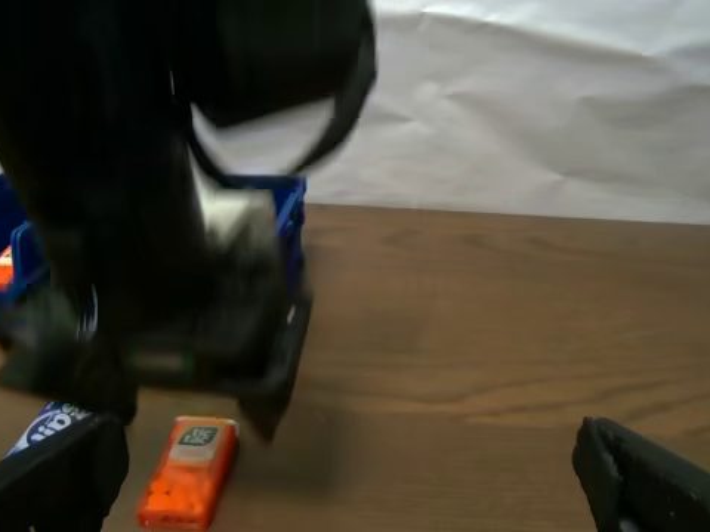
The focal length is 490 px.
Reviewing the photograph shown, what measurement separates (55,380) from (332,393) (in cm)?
18.1

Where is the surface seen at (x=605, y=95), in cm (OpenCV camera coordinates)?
(27.3, -18.6, 52.6)

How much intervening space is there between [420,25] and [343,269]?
0.269 meters

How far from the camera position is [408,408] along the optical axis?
32.7 cm

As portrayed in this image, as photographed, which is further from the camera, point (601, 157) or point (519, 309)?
point (601, 157)

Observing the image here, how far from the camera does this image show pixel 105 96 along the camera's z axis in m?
0.134

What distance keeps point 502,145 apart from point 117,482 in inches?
21.60

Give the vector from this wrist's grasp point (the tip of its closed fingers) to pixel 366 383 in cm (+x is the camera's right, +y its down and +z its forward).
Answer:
(0.8, 5.3, 24.7)

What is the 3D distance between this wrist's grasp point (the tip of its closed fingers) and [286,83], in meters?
0.109

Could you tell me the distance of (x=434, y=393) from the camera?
33.8 cm

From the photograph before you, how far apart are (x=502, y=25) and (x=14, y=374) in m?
0.515

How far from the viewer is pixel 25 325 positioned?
183mm

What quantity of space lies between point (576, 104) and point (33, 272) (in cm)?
55.1

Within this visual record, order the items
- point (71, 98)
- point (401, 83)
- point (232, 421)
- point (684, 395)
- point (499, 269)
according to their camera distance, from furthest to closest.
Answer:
point (401, 83), point (499, 269), point (684, 395), point (232, 421), point (71, 98)

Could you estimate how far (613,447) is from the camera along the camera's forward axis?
0.088m

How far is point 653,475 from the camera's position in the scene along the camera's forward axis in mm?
76

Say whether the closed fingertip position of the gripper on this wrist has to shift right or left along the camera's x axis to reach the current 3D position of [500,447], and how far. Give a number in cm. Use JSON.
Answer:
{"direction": "right", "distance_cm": 9.1}

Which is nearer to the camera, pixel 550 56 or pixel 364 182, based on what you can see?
pixel 550 56

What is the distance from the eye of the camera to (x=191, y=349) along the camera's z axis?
0.166m

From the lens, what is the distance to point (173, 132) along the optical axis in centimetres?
15.4

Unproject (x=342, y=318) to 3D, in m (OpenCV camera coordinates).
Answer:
(-0.011, 0.045, 0.415)

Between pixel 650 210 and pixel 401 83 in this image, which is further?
pixel 650 210

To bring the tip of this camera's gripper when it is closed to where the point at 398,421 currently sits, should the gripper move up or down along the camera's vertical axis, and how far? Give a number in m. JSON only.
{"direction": "down", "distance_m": 0.071}

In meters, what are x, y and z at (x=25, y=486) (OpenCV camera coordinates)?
(-0.047, 0.031, 0.068)

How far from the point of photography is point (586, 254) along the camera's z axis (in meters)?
0.521

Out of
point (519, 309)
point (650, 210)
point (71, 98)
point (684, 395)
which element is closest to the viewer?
point (71, 98)

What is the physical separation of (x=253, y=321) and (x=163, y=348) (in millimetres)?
32
